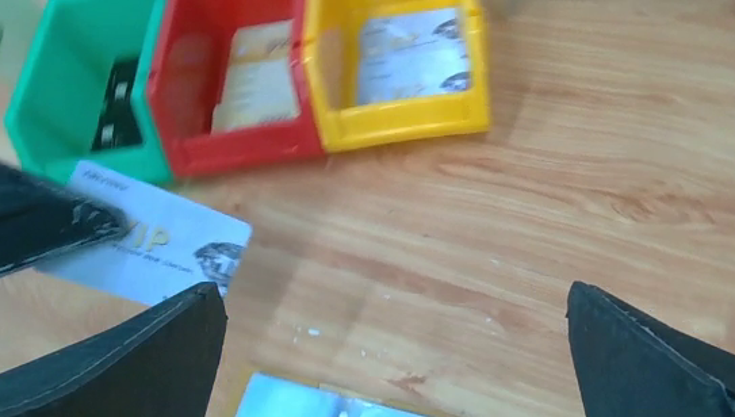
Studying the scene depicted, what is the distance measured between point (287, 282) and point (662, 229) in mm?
252

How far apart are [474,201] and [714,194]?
0.504 ft

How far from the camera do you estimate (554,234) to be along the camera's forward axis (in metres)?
0.376

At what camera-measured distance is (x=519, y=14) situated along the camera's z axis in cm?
48.2

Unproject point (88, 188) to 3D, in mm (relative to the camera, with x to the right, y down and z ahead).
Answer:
(-128, -9, 274)

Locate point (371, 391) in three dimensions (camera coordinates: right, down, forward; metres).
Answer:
(0.003, 0.114, 0.355)

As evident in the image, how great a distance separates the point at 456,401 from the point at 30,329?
1.083 feet

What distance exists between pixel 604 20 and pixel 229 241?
0.344m

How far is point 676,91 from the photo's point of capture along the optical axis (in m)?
0.406

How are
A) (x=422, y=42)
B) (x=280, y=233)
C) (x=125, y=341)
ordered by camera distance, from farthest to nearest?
(x=422, y=42) > (x=280, y=233) > (x=125, y=341)

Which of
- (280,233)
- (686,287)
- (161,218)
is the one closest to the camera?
(161,218)

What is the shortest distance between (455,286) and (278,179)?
169 millimetres

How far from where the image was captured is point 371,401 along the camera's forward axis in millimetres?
352

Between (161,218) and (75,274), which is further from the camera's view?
(161,218)

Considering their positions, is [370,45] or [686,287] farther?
[370,45]

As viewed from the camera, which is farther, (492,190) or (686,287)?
(492,190)

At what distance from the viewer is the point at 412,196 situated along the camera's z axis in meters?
0.419

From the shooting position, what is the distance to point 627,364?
0.107m

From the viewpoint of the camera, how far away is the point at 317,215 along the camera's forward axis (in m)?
0.432

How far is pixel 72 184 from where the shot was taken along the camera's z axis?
27.2cm

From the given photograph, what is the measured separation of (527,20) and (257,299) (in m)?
0.308

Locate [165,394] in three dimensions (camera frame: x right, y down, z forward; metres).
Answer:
(-0.039, 0.036, 0.113)

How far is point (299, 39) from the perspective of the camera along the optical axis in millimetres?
414
